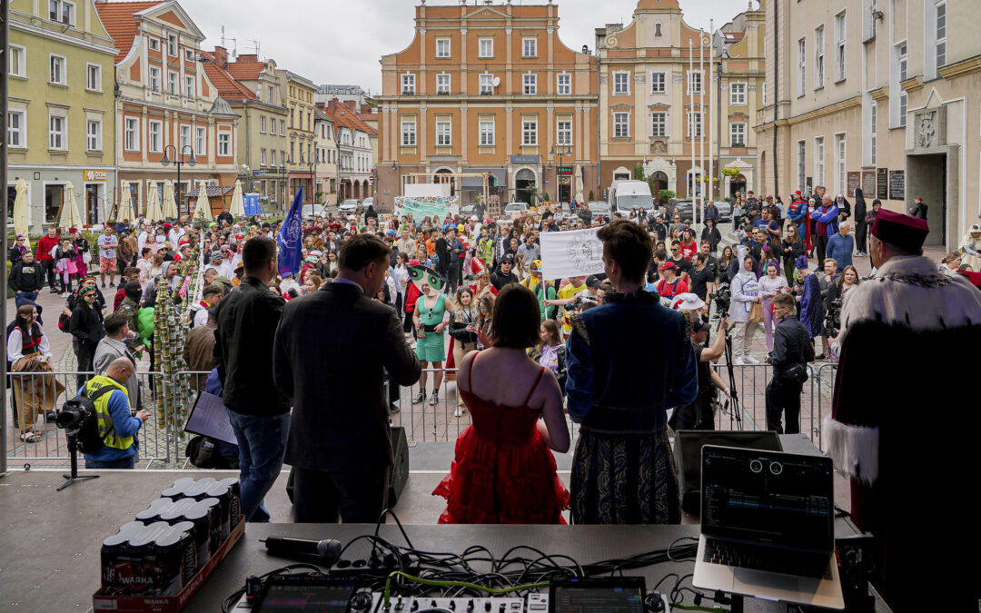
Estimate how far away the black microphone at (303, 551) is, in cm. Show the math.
Edge pixels: (265, 547), (341, 551)
Real size parallel to the image plane ≈ 29.2 cm
Size in pixels = √((341 − 265)² + (551 − 547)²) = 76 px
Focal length ≈ 890 px
Depth = focal length × real size ÷ size in pixels = 890 × 29.2 ÷ 76 = 341.9 cm
